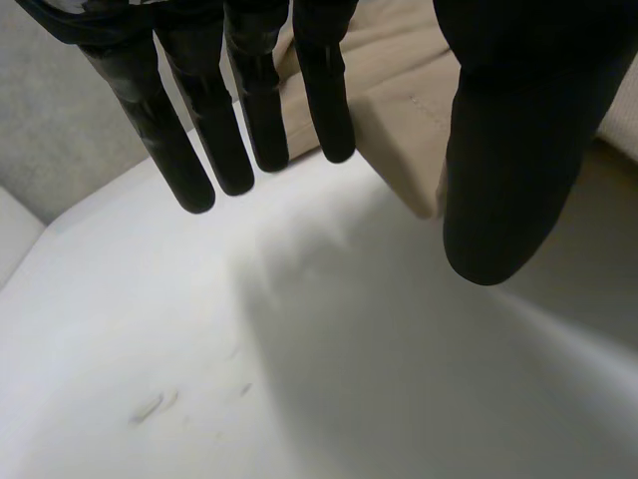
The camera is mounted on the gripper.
Prompt: Guess how far the point at x=43, y=82 is from the lens.
Response: about 57.8 cm

Prompt: Who's farther from the camera here, the point at x=88, y=128 or the point at x=429, y=246?
Response: the point at x=88, y=128

Prompt: How far does the point at x=169, y=462 lie from the point of view of this shot?
Response: about 14.8 cm

Prompt: For the point at x=350, y=408 and the point at x=13, y=98, which is farther from the camera?
Response: the point at x=13, y=98

Prompt: Checking: how far is the point at x=43, y=82 from the point at x=150, y=384?
Response: about 59.6 cm

Prompt: The point at x=150, y=384: less than 8 cm from camera? True or false?
Response: false

